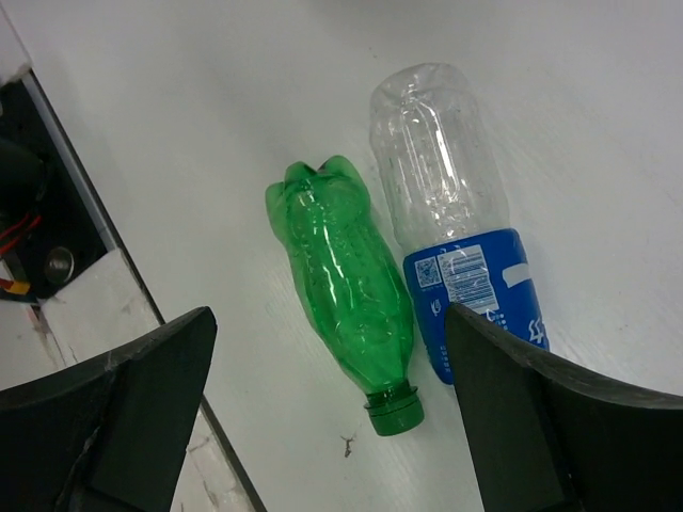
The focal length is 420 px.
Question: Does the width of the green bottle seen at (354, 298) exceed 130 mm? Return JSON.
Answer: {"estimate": false}

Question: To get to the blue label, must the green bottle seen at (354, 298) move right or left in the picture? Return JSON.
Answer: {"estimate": "right"}

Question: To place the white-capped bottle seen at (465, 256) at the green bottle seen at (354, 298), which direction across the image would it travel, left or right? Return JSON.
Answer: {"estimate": "left"}

